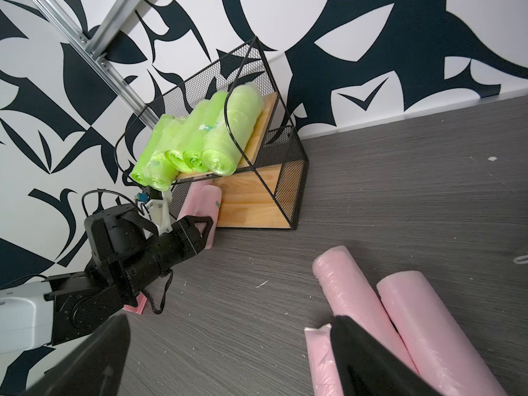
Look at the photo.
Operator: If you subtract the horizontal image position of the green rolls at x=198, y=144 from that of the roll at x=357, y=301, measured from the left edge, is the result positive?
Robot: yes
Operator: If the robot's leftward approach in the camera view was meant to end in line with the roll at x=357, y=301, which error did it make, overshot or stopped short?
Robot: overshot
